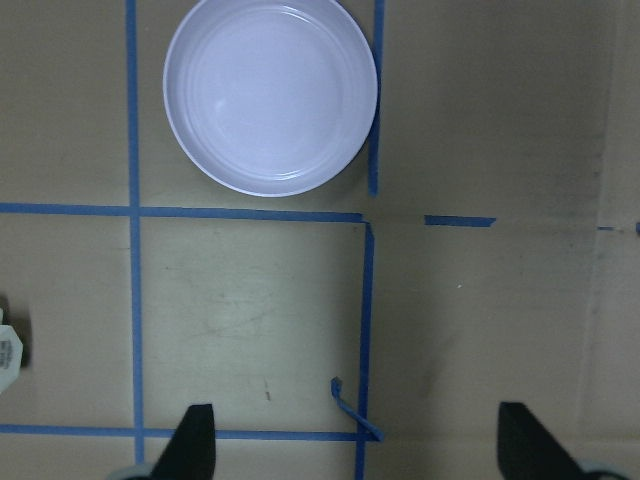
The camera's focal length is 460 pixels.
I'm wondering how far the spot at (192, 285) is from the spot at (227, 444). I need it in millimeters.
Around 181 millimeters, point to point.

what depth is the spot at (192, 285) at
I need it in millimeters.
484 millimeters, roughly.

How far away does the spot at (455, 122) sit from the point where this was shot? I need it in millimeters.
That's 468 millimeters.

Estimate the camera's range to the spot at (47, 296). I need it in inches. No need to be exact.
About 19 inches.

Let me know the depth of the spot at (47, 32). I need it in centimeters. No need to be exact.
Estimated at 45 centimeters.

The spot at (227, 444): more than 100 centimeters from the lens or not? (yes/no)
No.

